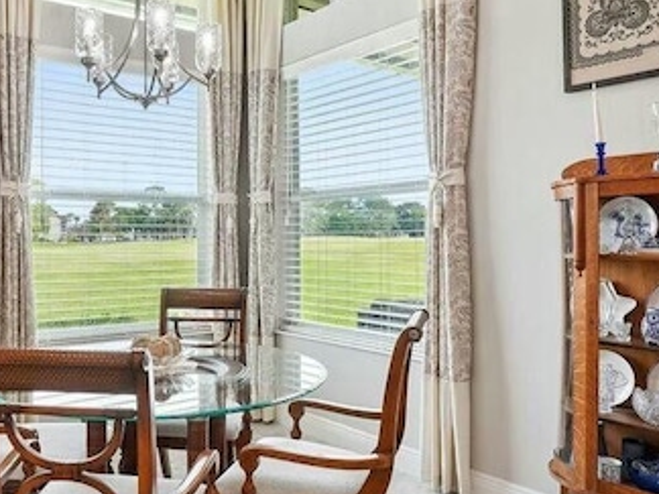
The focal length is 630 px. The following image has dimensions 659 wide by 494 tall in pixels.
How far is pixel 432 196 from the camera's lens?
10.8 ft

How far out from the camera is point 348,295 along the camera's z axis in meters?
3.99

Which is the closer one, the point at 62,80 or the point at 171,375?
the point at 171,375

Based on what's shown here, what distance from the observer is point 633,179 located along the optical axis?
93.3 inches

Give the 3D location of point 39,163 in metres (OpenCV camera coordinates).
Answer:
(-1.79, -0.52, 3.63)

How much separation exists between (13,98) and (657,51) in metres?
3.10

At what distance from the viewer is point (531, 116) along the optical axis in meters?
2.99

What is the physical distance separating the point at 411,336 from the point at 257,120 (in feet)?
8.69

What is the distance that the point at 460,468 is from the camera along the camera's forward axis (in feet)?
10.3

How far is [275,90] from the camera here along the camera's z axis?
4282 millimetres

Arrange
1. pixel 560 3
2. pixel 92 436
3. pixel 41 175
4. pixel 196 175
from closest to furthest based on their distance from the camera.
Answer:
pixel 92 436 < pixel 560 3 < pixel 41 175 < pixel 196 175

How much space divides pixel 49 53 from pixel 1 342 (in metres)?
1.76

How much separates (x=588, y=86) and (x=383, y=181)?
126 centimetres

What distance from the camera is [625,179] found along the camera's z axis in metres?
2.38

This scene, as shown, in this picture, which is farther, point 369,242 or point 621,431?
point 369,242

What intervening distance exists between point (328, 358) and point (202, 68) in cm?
221

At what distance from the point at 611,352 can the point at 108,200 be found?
294 centimetres

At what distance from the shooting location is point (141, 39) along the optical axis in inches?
158

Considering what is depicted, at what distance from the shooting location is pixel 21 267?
334 centimetres

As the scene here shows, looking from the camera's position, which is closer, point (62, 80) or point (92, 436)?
point (92, 436)

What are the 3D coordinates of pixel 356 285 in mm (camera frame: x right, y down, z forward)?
(147, 239, 3945)

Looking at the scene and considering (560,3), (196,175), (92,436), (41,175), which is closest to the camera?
(92,436)

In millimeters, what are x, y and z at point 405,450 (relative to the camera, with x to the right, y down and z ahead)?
(397, 1122, 3564)
